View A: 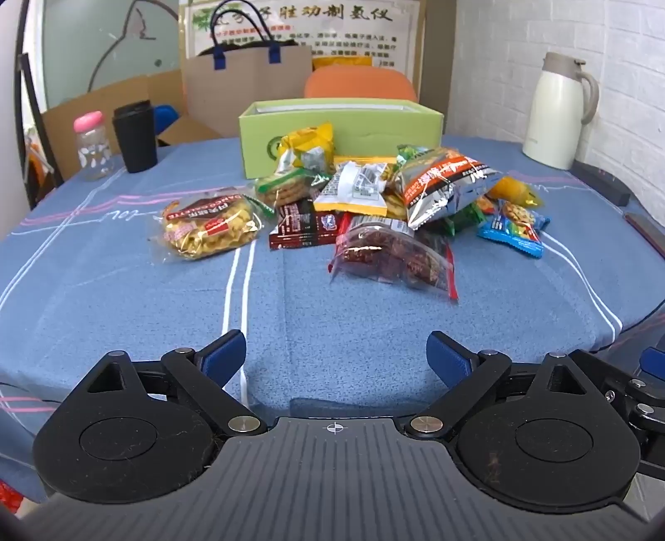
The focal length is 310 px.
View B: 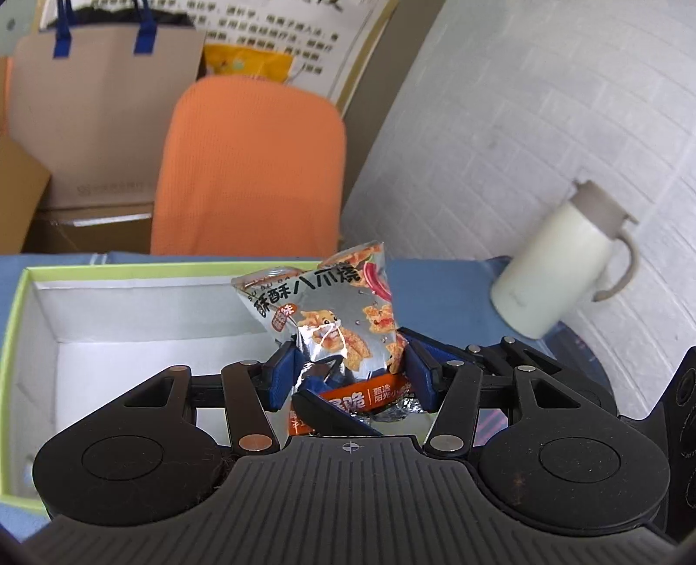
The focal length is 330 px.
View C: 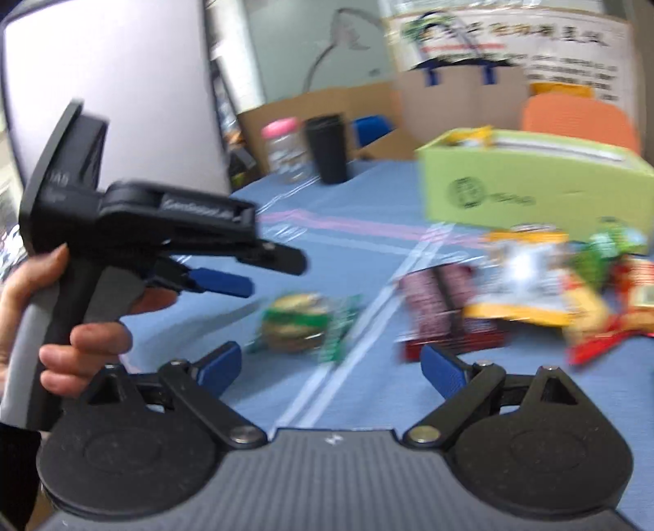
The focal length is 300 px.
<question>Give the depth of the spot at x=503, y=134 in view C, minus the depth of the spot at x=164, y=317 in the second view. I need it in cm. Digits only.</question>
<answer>14.2</answer>
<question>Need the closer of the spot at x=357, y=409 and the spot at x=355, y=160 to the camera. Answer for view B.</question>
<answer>spot at x=357, y=409</answer>
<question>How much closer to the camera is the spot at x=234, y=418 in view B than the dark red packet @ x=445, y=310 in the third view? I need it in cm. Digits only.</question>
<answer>11.9</answer>
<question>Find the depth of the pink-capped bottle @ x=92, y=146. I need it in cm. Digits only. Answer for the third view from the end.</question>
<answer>42.0</answer>
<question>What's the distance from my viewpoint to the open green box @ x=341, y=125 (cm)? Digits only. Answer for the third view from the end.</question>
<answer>38.2</answer>
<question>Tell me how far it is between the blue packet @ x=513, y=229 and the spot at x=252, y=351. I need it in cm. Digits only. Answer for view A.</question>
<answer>26.8</answer>
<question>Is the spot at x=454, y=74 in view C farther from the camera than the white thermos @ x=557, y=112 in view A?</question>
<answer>yes</answer>
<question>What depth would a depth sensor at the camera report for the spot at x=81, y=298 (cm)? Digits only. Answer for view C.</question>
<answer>12.1</answer>
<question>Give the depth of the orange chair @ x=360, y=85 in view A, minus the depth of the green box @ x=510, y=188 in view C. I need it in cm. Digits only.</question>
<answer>55.1</answer>
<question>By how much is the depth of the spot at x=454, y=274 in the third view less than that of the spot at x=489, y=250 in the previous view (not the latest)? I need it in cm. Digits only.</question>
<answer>44.8</answer>
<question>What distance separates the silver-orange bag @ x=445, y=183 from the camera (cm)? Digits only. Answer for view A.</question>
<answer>23.9</answer>
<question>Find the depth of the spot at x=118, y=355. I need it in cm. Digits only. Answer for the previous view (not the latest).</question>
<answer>21.0</answer>
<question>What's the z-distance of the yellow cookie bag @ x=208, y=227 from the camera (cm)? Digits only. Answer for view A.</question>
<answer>25.7</answer>
